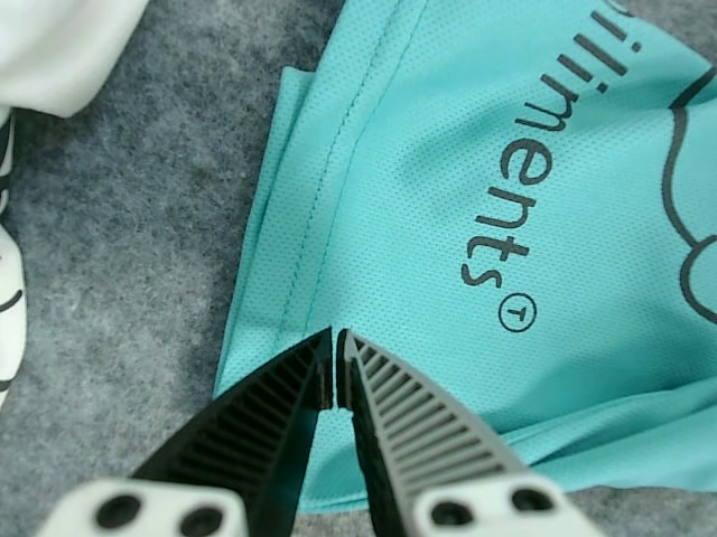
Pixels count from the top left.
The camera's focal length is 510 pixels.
From where the picture was taken, the spot at (389, 422) is about 92 mm away.
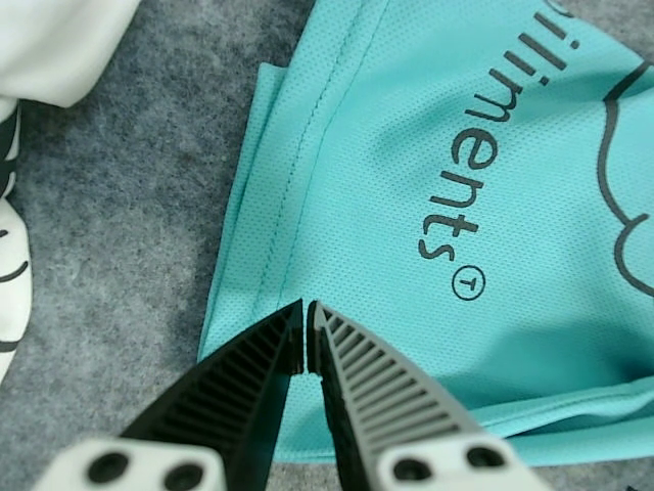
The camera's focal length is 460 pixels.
From where the picture was taken, the spot at (476, 191) is about 143 mm away.
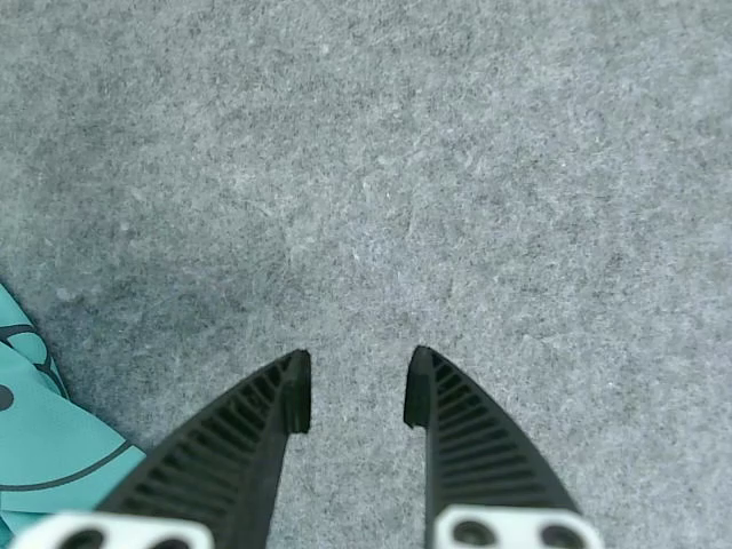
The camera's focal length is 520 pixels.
From where the picture was taken, the spot at (305, 419) is about 121 mm away.
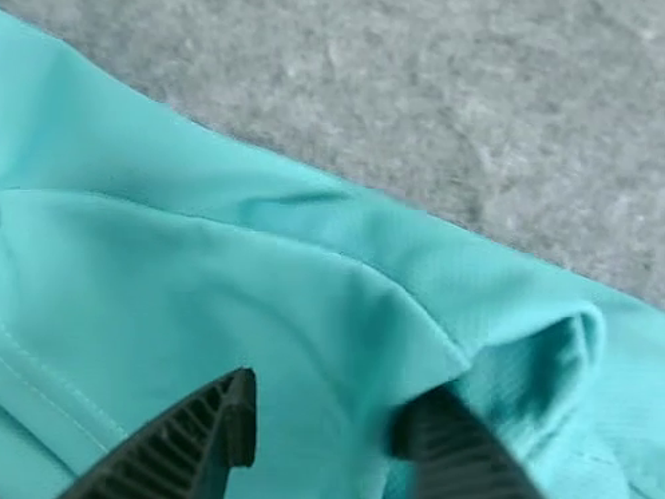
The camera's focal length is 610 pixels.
From where the picture was taken, the spot at (7, 446) is about 147 mm away.
